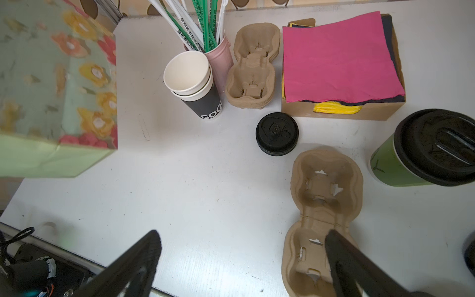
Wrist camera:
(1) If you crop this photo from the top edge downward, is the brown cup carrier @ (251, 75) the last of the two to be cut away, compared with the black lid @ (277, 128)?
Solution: no
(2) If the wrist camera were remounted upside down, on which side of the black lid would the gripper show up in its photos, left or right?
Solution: right
